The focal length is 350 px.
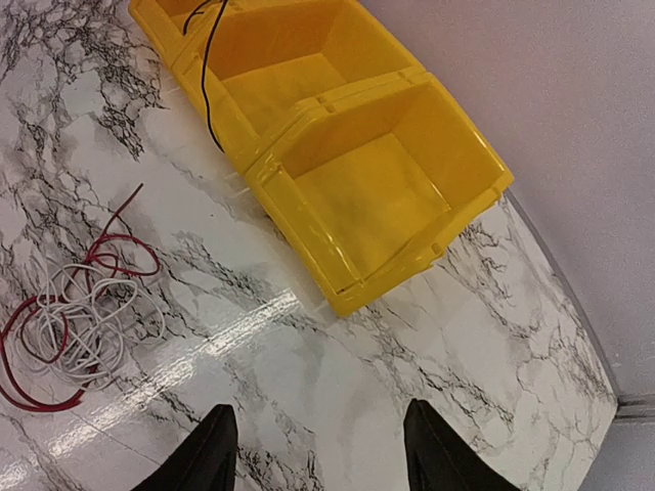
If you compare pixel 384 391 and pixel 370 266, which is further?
pixel 370 266

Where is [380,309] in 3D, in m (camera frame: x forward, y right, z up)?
(0.270, 0.048, -0.052)

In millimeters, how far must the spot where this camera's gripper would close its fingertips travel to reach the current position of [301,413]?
147

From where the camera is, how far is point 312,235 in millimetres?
229

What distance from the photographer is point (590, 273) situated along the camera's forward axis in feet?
1.138

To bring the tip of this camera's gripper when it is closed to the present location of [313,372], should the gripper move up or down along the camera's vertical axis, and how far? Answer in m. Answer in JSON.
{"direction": "down", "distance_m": 0.040}

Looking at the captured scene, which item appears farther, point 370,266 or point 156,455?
point 370,266

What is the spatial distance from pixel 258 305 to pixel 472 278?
19.9cm

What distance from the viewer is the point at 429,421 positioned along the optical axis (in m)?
0.078

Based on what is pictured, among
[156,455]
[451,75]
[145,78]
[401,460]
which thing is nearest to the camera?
[156,455]

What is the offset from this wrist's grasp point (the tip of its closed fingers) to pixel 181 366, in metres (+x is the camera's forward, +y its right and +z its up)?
(0.118, -0.092, -0.030)

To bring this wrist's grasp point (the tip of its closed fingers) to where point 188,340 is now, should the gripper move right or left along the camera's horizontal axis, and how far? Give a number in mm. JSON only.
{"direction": "left", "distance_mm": 88}

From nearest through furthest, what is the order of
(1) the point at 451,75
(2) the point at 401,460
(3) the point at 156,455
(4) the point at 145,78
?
(3) the point at 156,455 < (2) the point at 401,460 < (4) the point at 145,78 < (1) the point at 451,75

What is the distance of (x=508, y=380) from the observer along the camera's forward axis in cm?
28.5

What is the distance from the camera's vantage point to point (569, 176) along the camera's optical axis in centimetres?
32.0

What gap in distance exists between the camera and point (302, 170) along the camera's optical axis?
0.904 feet

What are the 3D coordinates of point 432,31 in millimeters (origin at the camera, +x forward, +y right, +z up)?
(358, 137, 255)

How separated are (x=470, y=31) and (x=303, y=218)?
0.986 ft

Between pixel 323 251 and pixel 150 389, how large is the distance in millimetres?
147

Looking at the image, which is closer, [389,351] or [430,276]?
[389,351]

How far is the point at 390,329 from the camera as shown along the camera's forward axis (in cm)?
26.7

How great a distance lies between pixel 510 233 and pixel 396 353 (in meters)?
0.198

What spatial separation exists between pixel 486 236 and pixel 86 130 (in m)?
0.389

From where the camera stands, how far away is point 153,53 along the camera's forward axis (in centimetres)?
28.9

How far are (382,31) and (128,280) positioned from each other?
0.290 metres

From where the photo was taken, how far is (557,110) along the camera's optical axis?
0.969 ft

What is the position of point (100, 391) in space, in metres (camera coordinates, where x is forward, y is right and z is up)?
(0.187, -0.143, -0.097)
